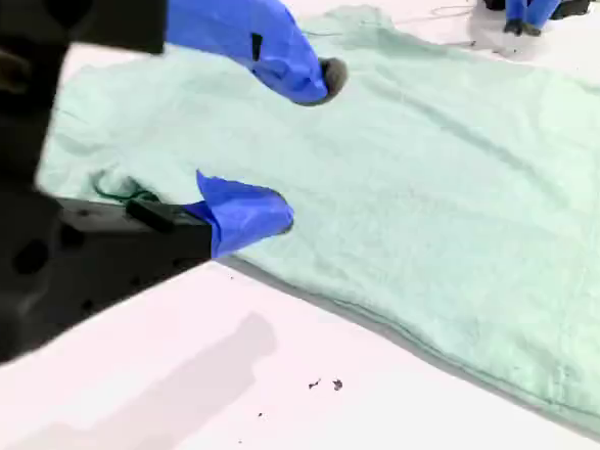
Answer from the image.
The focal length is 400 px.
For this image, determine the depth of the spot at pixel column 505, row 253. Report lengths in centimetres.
Its depth is about 26.5 centimetres.
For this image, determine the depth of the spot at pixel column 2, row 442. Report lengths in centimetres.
Its depth is about 20.6 centimetres.
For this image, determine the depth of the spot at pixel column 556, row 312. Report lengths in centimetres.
Its depth is about 23.6 centimetres.
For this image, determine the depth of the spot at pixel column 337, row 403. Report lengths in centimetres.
Its depth is about 21.0 centimetres.
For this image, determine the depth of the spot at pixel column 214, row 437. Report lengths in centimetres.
Its depth is about 20.1 centimetres.
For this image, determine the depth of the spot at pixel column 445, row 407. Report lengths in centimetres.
Its depth is about 20.6 centimetres.
